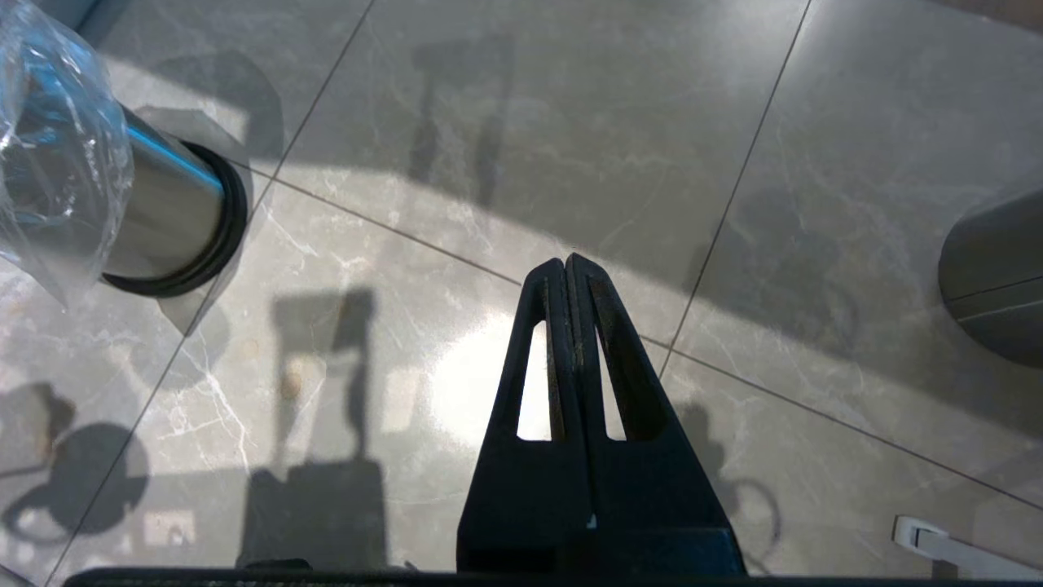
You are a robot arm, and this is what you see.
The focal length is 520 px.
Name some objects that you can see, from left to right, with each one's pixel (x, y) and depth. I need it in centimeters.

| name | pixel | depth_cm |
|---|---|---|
| clear plastic bag | [67, 170] | 46.6 |
| gray cylindrical bin | [90, 191] | 48.6 |
| metal trash can | [185, 217] | 63.2 |
| gray cylindrical bin | [991, 262] | 56.9 |

